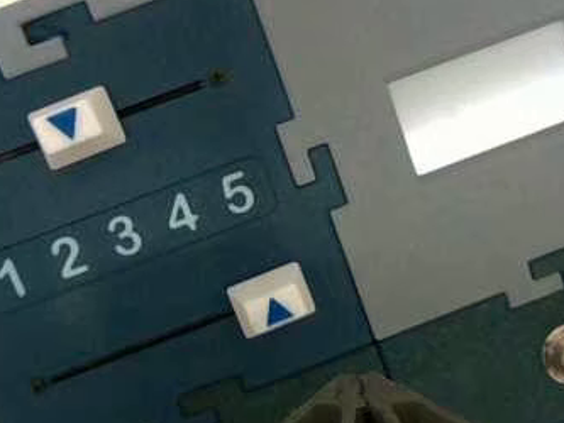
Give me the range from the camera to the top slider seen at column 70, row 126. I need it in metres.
I'd estimate 0.167 m.
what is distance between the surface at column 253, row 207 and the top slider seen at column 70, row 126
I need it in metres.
It comes to 0.048 m.
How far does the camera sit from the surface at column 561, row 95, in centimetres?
Looks like 19.0 cm.
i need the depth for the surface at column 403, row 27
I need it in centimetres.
Estimated at 18.6 cm.
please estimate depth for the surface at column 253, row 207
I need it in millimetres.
186 mm from the camera.
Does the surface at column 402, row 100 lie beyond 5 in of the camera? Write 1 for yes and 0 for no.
1
